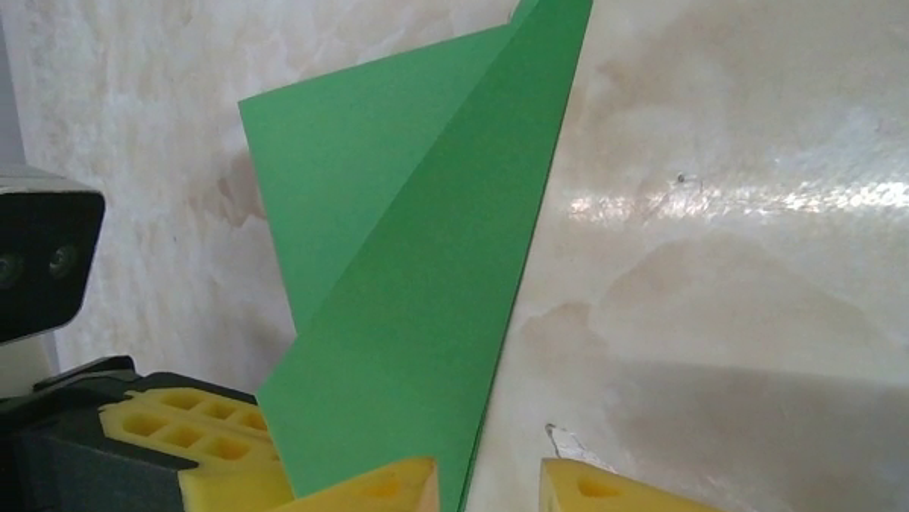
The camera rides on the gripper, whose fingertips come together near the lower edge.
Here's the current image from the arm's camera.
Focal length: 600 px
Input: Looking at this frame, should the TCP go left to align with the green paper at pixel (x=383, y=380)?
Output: Yes
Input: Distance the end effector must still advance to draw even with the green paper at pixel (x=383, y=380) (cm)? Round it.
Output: Looks like 4 centimeters.
